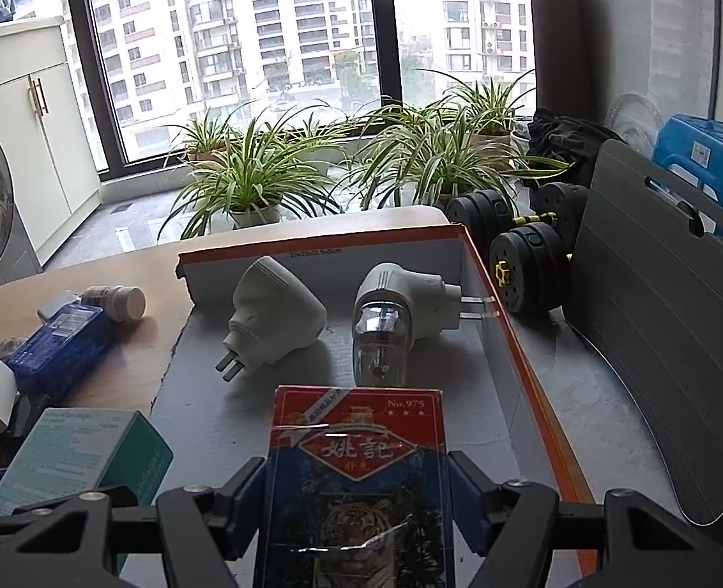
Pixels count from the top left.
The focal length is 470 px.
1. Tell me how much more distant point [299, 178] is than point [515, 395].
104.7 cm
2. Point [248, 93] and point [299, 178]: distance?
77.1 cm
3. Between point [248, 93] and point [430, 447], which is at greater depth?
point [248, 93]
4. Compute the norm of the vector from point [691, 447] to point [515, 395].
53.2 cm
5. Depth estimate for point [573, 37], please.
139.1 cm
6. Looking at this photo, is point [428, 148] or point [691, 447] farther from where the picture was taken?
point [428, 148]
